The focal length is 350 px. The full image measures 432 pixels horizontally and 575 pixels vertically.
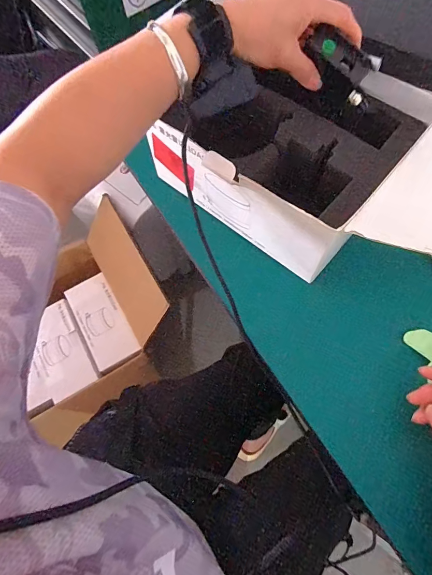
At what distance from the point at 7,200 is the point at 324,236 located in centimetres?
26.4

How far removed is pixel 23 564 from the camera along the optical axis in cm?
16.4

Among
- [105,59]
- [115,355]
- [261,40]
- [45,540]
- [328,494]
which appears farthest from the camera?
[115,355]

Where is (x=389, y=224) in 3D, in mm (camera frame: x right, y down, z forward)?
(153, -56, 311)

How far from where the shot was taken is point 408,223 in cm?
30.8

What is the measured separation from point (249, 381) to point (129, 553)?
1.429ft

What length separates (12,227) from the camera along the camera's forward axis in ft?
0.753

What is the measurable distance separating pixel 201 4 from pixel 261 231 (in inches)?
8.63

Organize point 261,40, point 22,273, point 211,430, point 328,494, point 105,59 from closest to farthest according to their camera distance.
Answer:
point 22,273
point 105,59
point 261,40
point 328,494
point 211,430

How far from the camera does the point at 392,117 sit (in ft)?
1.261

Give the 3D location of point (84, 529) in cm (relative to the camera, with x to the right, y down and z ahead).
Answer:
(-7.3, 13.5, 19.6)

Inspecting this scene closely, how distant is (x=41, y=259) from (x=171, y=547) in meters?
0.233

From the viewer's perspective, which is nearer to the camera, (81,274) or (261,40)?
(261,40)

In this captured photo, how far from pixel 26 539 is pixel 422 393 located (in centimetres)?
33.8

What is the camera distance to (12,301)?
21.3 cm

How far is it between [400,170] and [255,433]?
0.503 metres

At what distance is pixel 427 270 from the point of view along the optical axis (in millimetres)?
426

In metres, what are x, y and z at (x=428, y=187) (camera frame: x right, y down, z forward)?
(0.194, -0.091, 0.322)

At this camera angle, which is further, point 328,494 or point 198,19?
point 328,494

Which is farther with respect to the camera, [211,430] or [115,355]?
[115,355]

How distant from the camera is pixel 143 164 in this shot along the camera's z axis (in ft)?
1.620

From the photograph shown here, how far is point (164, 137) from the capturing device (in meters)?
0.400

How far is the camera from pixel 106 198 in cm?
90.6
